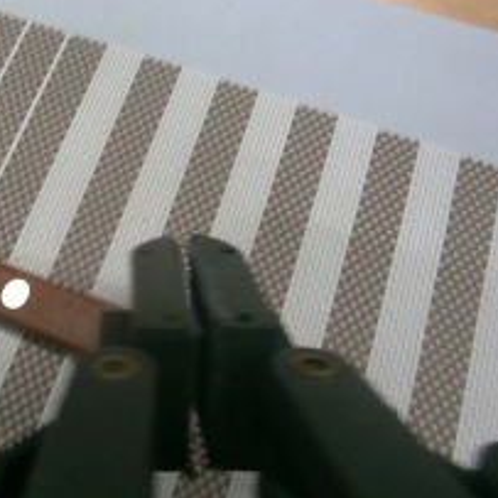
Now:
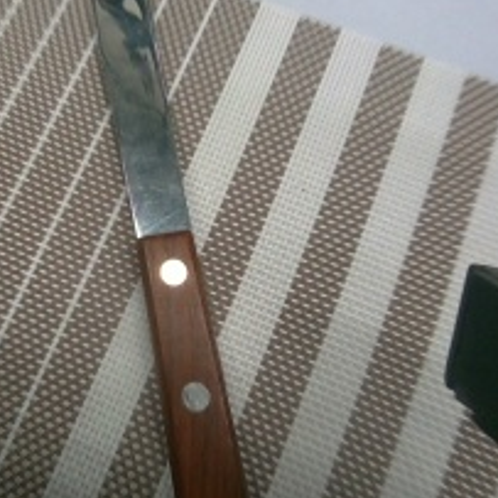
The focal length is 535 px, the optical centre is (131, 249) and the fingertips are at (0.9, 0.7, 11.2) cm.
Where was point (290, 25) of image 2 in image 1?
[134, 64]
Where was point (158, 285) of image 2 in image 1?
[5, 310]
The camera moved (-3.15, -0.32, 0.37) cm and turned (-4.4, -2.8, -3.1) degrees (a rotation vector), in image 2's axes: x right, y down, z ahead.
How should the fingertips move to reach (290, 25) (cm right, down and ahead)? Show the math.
Same point in image 1: (134, 64)
Lens distortion: small
Corrected for the turn = (134, 64) rotated by (4.4, 2.8, 3.1) degrees = (172, 17)
Shift in x = 172 - 290 = -118 px
Pixels from centre = 172 - 131 = 41 px
Depth = (focal length * move right - pixels from centre * move ahead) / shift = (535 * (-3.15) - 41 * 0.37) / (-118) = (-1685.25 - 15.17) / (-118) = -1700.42 / (-118) = 14.4 cm
Right of the camera = (x - centre x) * depth / focal length = (290 - 131) * 14.4 / 535 = 4.3 cm
Down from the camera = (y - centre y) * depth / focal length = (25 - 249) * 14.4 / 535 = -6.0 cm
From the fingertips = (right, down, depth) - fingertips = (4.3, -6.0, 14.4) - (0.9, 0.7, 11.2) = (3.4, -6.7, 3.2) cm
Would closing now pinch that exact spot? no
